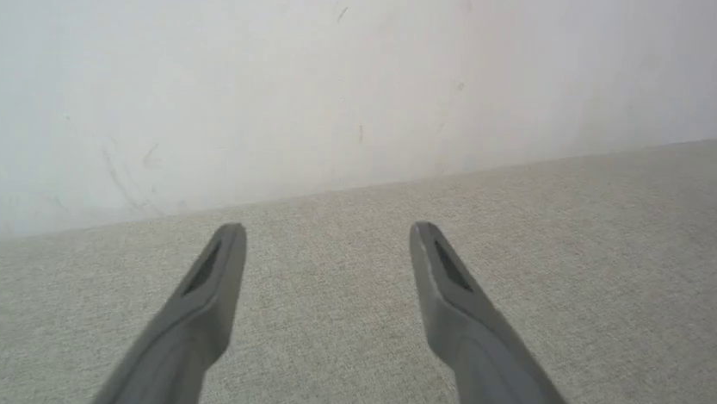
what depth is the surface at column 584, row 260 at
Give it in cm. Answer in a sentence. The distance from the camera to the surface at column 584, row 260 is 26.0 cm.
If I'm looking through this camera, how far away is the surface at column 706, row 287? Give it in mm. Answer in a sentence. From where the picture was taken, the surface at column 706, row 287 is about 241 mm away.
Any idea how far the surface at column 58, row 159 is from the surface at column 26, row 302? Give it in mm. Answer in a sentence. The distance separating the surface at column 58, row 159 and the surface at column 26, row 302 is roughly 222 mm.
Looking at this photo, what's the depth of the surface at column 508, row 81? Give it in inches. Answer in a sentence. The surface at column 508, row 81 has a depth from the camera of 20.7 in.
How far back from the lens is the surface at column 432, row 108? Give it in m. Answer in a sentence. The surface at column 432, row 108 lies at roughly 0.508 m from the camera.
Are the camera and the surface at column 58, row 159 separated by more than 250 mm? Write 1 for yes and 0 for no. 1
